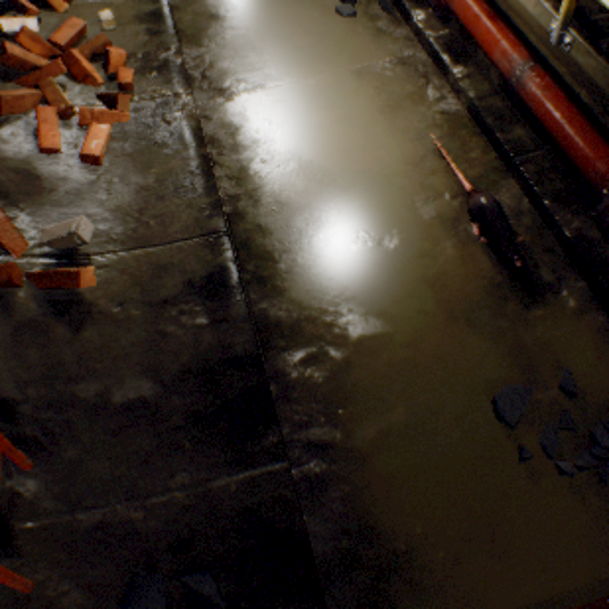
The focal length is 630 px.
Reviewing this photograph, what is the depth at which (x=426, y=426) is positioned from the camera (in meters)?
2.89

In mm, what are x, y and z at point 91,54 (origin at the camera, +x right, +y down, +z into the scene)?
(-1462, -1723, 4094)

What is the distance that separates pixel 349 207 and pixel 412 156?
21.7 inches

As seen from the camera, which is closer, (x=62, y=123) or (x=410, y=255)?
(x=410, y=255)

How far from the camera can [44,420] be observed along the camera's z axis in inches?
106

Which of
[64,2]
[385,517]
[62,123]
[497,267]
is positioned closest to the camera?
[385,517]

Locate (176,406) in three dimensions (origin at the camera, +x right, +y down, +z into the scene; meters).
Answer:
(-0.56, 0.43, 2.84)

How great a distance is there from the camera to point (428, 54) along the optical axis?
419 centimetres

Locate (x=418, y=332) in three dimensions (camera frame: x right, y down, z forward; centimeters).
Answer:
(55, 11, 313)

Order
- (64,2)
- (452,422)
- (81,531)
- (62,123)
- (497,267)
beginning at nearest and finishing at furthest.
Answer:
(81,531) < (452,422) < (497,267) < (62,123) < (64,2)

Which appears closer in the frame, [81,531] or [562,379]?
[81,531]

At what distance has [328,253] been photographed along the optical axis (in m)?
3.40

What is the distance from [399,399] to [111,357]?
1.32 m

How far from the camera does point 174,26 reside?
173 inches

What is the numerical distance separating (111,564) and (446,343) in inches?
66.8

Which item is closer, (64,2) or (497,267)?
(497,267)

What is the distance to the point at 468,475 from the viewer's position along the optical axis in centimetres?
278

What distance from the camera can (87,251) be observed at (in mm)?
3234

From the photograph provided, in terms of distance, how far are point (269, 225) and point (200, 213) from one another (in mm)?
391

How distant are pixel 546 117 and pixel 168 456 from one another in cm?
246

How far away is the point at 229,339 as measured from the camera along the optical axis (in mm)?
3014

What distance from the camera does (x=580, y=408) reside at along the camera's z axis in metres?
2.89

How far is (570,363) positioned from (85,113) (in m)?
3.03
